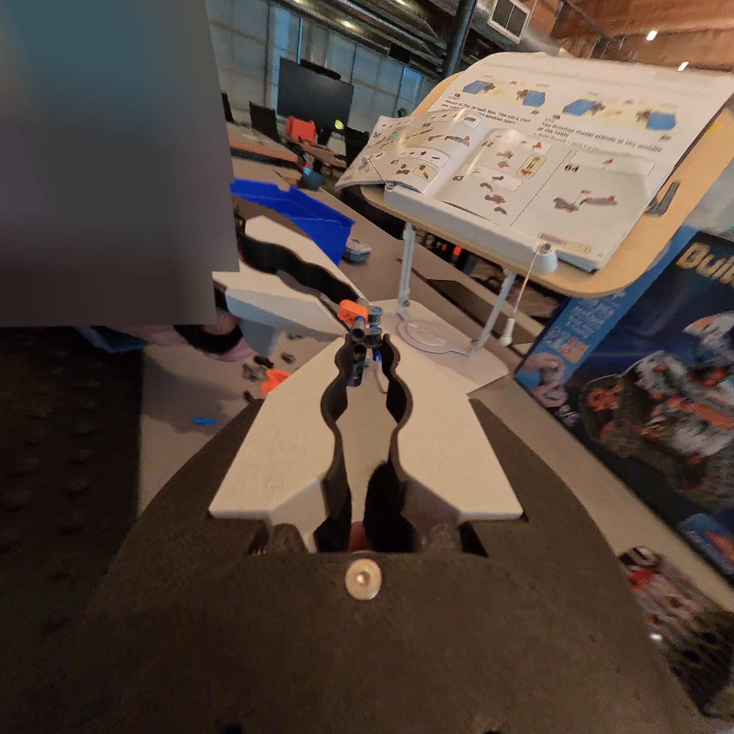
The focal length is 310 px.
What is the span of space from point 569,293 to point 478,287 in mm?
469

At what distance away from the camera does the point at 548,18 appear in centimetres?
461.4

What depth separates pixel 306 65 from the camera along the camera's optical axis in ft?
16.046

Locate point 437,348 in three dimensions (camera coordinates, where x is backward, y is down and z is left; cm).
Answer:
(-43.7, -2.6, -10.0)

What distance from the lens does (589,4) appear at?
431.5cm

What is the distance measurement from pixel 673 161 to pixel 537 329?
0.353 m

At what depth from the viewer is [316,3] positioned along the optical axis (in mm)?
4750

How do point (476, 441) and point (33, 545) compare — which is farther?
point (33, 545)

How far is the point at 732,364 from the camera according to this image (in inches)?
10.04

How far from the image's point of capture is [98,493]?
177 mm

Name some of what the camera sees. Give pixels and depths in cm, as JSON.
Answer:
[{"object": "open instruction booklet", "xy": [516, 171], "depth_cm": 32.8}, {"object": "white book stand", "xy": [405, 270], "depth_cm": 45.6}]

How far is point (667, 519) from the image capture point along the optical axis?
0.959 feet

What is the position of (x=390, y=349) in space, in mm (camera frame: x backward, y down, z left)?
(-121, -7, -9)

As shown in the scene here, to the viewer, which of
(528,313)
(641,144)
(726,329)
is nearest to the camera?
(726,329)

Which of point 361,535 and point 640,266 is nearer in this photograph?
point 361,535

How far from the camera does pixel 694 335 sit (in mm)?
275

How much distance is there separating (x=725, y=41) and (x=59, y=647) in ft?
23.862

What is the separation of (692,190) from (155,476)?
507mm
